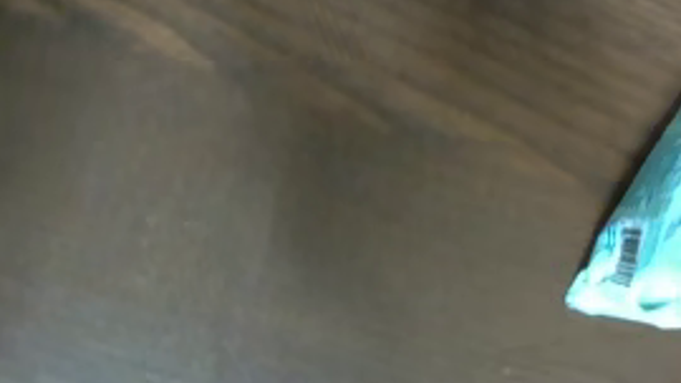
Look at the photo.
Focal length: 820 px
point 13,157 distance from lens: 32.9 cm
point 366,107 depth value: 34.5 cm
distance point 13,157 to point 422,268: 16.0 cm
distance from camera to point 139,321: 32.1 cm
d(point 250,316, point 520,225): 11.6 cm
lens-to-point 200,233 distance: 32.9 cm
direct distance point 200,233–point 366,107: 8.4 cm
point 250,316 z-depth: 32.4 cm
